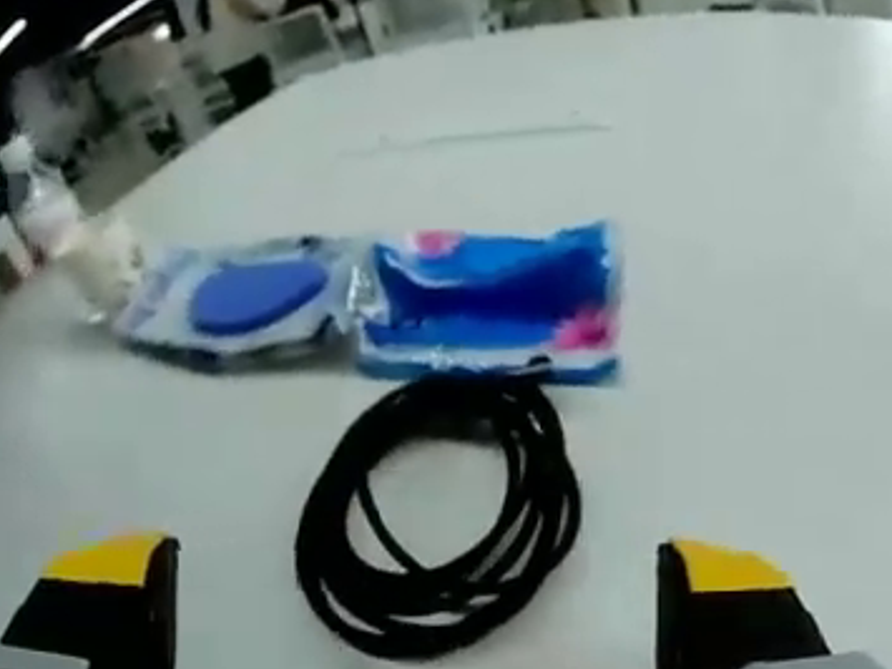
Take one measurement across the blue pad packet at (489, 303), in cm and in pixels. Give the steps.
Actual size ~ 13.0 cm
Edge pixels: (355, 303), (616, 303)
Size in pixels = 616 - 355 = 261 px
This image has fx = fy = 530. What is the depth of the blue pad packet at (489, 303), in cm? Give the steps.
Depth = focal length * actual size / size in pixels = 530 * 13.0 / 261 = 26.4 cm
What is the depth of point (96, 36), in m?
3.890
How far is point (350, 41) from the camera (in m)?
2.951
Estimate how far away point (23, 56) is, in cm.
360.4
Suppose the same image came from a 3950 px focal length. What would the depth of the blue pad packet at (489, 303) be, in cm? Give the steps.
Depth = focal length * actual size / size in pixels = 3950 * 13.0 / 261 = 196.7 cm
